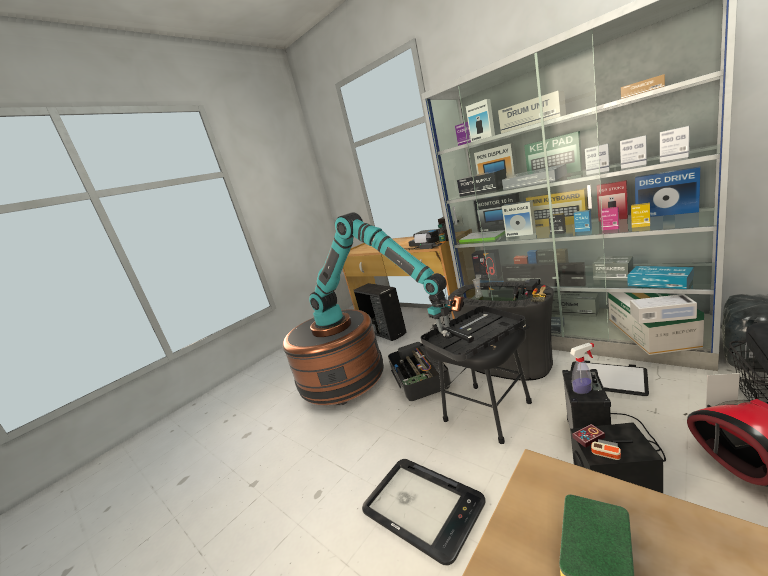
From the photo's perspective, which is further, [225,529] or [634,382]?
[634,382]

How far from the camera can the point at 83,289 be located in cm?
219.4

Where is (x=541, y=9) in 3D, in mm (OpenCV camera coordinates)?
(886, -1567, 1939)

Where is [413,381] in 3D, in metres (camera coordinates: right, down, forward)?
(0.175, 0.556, 2.048)

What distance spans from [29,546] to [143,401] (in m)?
0.90

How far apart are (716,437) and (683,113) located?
153.2 cm

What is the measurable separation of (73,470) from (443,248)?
2.79m

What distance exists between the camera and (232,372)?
2.92m

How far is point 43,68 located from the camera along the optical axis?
2.05 m

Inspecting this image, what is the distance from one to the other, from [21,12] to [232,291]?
1999 mm

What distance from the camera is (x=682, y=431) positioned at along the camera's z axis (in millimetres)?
1413

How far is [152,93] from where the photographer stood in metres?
2.46

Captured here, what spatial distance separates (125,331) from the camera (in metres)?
2.36

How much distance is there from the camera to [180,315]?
2.61m

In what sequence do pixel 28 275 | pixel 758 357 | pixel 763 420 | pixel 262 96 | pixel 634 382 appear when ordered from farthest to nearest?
1. pixel 262 96
2. pixel 28 275
3. pixel 634 382
4. pixel 758 357
5. pixel 763 420

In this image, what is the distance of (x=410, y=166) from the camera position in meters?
2.85

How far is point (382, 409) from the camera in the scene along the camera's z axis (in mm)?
2022

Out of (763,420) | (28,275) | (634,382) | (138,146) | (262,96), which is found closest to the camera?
(763,420)

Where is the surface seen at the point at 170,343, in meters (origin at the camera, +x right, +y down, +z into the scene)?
(-1.590, 0.413, 2.566)

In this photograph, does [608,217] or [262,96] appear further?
[262,96]

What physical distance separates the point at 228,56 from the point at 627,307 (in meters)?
3.44

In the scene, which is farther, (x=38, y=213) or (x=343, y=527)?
(x=38, y=213)

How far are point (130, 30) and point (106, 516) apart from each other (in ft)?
9.81
